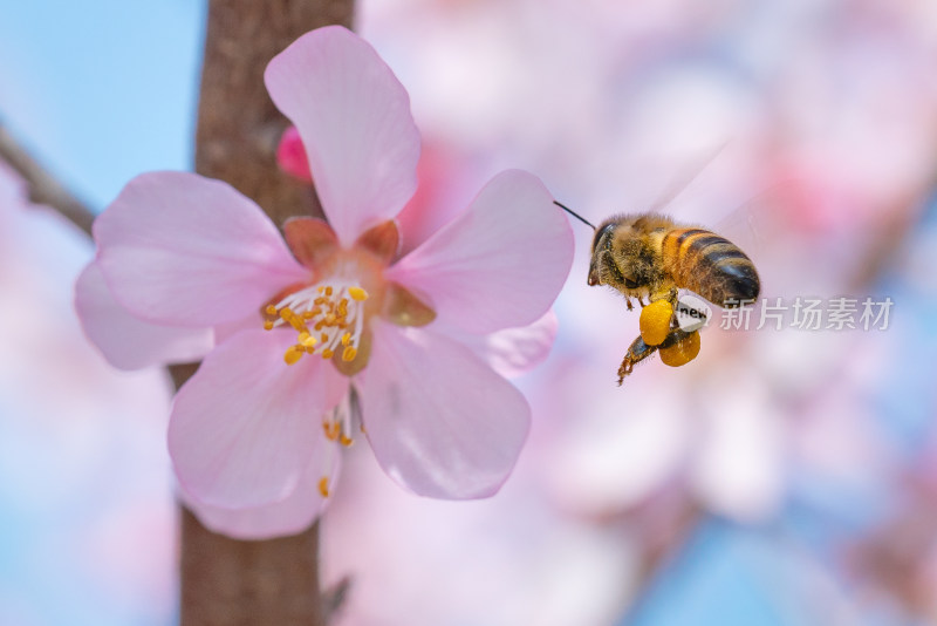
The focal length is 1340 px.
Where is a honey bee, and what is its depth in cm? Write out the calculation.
Position in the image: (662, 273)
Edges: (556, 203), (751, 301)
Apparent size = √((751 − 556)² + (301 − 203)²) = 218 px
Actual size ≈ 1.7 cm
Distance = focal length × actual size ÷ apparent size = 1340 × 1.7 ÷ 218 = 10.4 cm
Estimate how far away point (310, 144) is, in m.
0.092
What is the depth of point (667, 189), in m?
0.117
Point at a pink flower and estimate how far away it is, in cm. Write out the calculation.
Position in the image: (326, 308)
Edges: (115, 361), (568, 228)
Apparent size = √((568 − 115)² + (361 − 228)²) = 472 px
Actual size ≈ 3.4 cm
Distance = focal length × actual size ÷ apparent size = 1340 × 3.4 ÷ 472 = 9.7 cm
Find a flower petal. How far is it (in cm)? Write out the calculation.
Position in the image: (348, 127)
Edges: (313, 31), (383, 220)
Apparent size = √((383 − 313)² + (220 − 31)²) = 202 px
Actual size ≈ 1.4 cm
Distance = focal length × actual size ÷ apparent size = 1340 × 1.4 ÷ 202 = 9.3 cm
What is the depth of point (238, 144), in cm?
9.7
